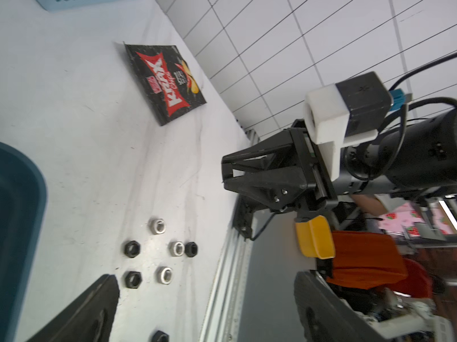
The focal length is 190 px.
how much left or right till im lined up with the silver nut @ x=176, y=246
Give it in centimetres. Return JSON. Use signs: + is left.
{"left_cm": 4.2}
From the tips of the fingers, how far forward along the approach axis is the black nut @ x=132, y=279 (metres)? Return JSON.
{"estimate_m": 0.123}
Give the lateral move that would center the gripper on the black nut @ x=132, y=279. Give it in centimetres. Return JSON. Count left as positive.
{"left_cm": 9.9}
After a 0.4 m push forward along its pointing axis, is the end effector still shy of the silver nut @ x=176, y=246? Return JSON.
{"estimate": false}
